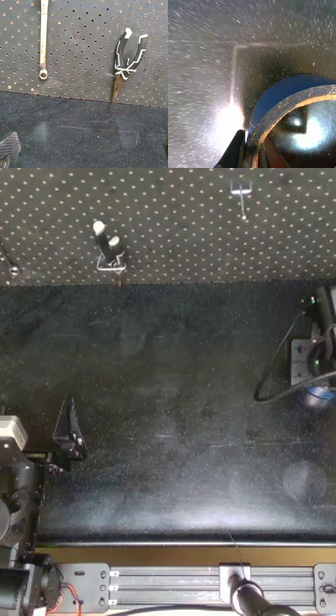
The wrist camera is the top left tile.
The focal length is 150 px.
Prompt: Operator question: how far should I jog the arm left/right and up/down to center on the pegboard @ (81, 18) (cm)? Use a full sentence.
Response: Centering the claw on the pegboard @ (81, 18) means moving it 2.9 centimetres left and 5.7 centimetres up.

Prompt: In the approach direction, what's the distance between the fingertips and the pegboard @ (81, 18) (cm)? Use a full sentence.
Response: Along the gripper's pointing direction, the pegboard @ (81, 18) lies ahead of the fingertips by 25.1 centimetres.

